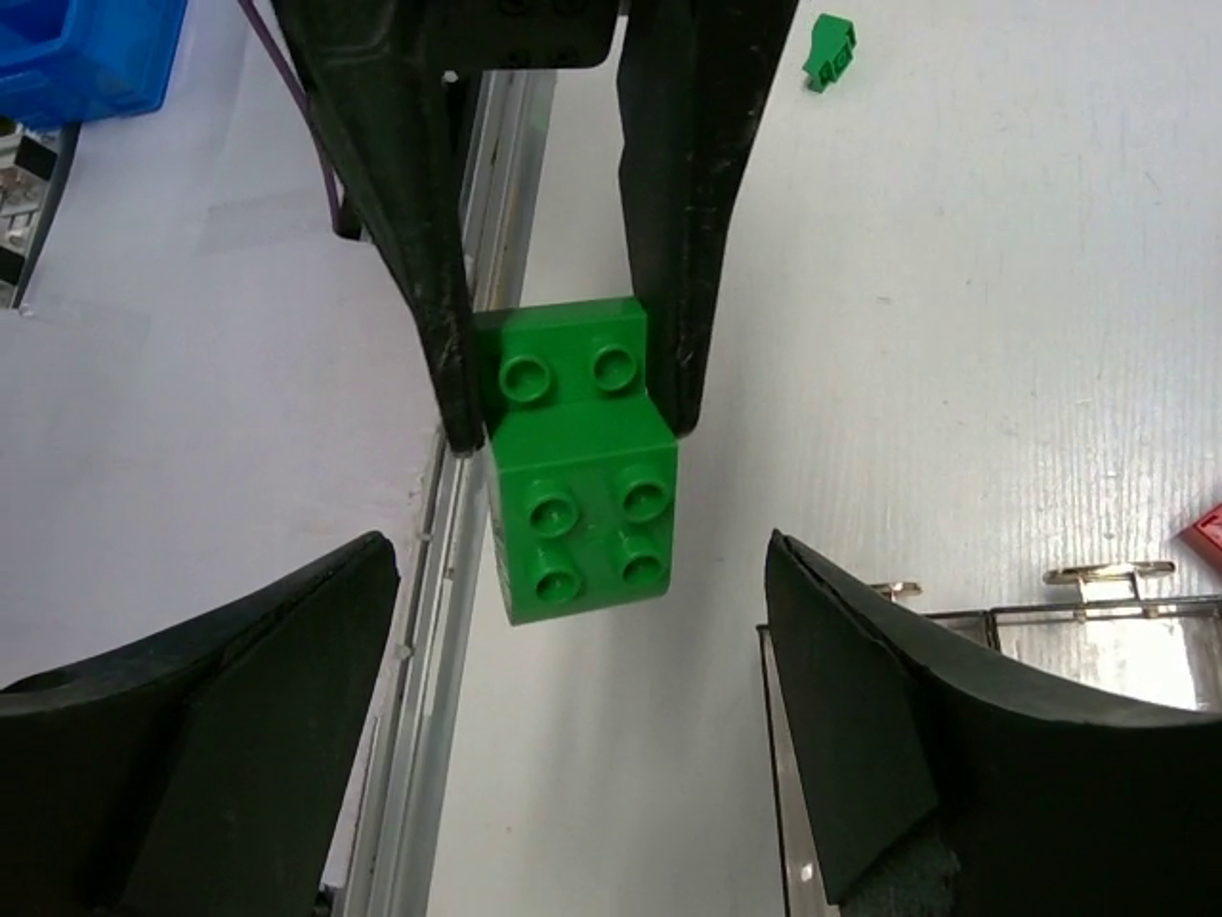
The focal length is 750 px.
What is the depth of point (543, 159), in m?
0.46
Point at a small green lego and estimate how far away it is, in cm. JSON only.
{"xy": [583, 444], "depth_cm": 12.7}
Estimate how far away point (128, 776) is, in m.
0.07
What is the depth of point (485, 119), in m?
0.48
